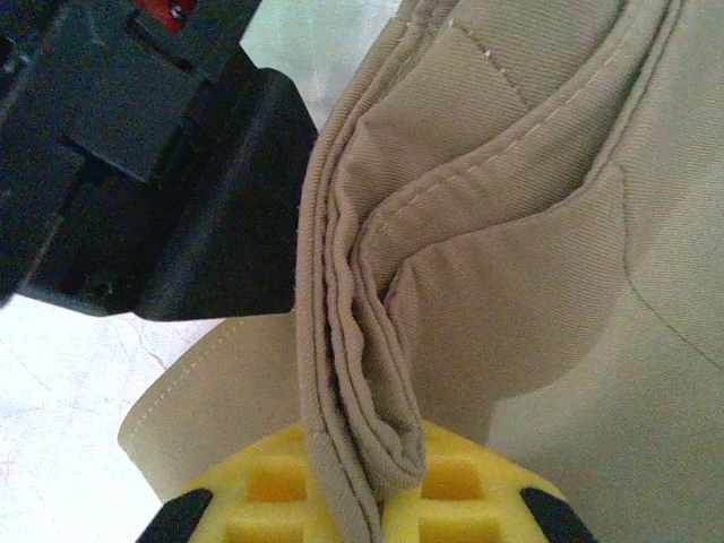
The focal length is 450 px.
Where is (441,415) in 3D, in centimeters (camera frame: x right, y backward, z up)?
(2.5, -13.3, -4.3)

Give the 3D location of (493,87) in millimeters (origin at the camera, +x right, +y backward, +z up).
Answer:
(32, -103, 43)

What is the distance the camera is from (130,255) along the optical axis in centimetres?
8.3

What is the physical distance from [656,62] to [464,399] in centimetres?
10.1

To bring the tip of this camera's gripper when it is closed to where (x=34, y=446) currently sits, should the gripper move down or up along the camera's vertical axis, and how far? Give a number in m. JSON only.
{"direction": "down", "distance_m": 0.039}

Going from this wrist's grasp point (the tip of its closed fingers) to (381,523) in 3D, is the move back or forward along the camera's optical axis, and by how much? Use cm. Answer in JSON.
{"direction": "back", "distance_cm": 3.4}

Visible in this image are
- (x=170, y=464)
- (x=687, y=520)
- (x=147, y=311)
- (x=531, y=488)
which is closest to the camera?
(x=531, y=488)

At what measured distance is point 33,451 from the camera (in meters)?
0.189

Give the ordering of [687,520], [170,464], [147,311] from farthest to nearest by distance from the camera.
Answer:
[170,464]
[687,520]
[147,311]

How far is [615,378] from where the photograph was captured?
0.402 ft

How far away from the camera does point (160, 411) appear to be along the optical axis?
0.157m

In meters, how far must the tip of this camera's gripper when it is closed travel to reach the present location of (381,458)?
0.024

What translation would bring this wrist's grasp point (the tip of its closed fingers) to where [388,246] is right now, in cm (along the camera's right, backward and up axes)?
(0.6, -1.7, 4.2)

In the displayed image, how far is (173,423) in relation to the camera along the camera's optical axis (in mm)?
155

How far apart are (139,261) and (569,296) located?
0.106 meters

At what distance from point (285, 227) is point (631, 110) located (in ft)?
0.295

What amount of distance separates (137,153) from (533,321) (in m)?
0.105

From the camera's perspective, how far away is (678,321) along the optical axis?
11.9cm

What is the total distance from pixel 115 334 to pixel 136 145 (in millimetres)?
145

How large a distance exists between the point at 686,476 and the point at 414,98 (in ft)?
0.387

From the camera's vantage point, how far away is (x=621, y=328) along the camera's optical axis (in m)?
0.123

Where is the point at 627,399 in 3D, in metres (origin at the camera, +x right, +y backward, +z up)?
(0.074, -0.121, -0.035)

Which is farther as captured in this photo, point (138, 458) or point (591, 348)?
point (138, 458)

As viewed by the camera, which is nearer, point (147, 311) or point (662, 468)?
point (147, 311)

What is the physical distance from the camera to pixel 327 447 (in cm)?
6.8

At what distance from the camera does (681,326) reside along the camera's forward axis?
0.389 feet

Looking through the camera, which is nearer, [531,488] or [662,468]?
[531,488]
